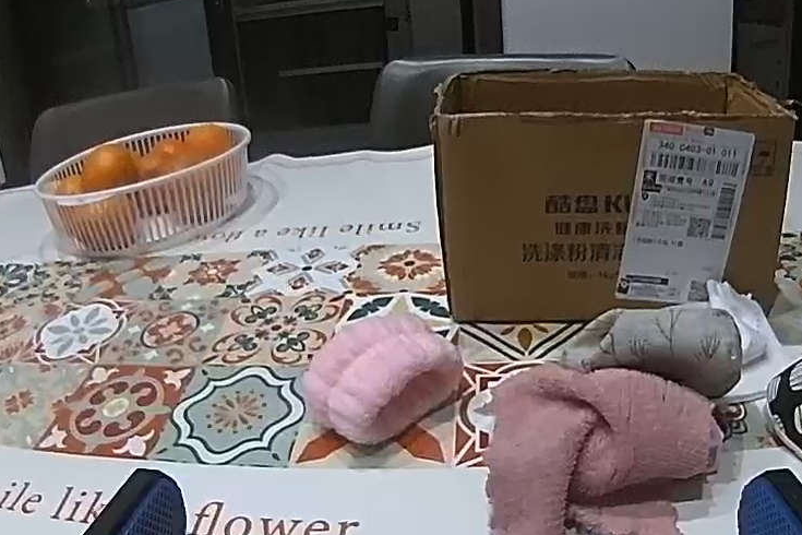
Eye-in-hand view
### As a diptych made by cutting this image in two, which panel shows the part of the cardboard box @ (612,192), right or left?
Right

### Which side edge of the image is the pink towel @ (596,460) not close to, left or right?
Left

